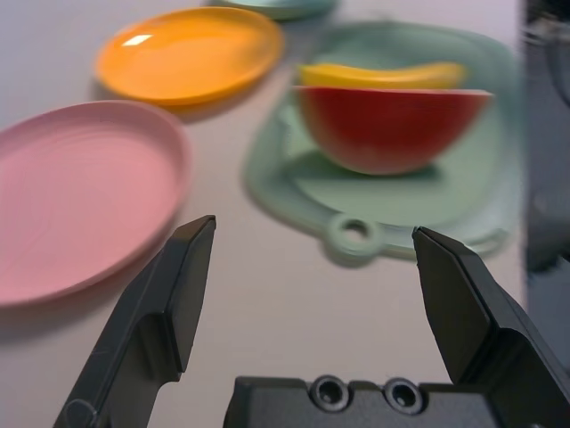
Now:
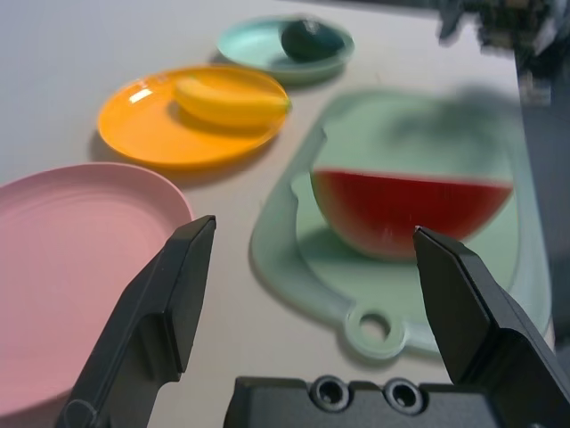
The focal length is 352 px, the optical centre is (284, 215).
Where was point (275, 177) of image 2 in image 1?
[268, 109]
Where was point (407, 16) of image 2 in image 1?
out of view
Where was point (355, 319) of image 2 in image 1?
[338, 227]
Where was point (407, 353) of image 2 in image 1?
[385, 254]
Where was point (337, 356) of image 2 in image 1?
[321, 257]
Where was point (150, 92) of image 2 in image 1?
[148, 35]
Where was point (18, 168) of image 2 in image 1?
[26, 113]
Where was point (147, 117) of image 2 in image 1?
[144, 59]
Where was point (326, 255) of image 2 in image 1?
[313, 174]
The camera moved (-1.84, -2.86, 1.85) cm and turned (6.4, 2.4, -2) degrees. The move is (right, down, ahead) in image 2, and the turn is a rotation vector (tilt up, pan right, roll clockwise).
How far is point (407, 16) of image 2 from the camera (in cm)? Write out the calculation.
Match in image 1: out of view, so can't triangulate
Depth: about 61.6 cm
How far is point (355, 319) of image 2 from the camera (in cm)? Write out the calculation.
Match in image 1: (338, 227)
Lens distortion: small
Without the rotation = (338, 227) rotated by (-6.4, -2.4, 2) degrees = (322, 268)
Disparity in y = 268 - 319 = -51 px
Pixels from centre = 268 - 215 = 53 px
Depth = (focal length * move down - pixels from centre * move ahead) / disparity = (352 * (-2.86) - 53 * 1.85) / (-51) = (-1006.72 - 98.05) / (-51) = -1104.77 / (-51) = 21.7 cm
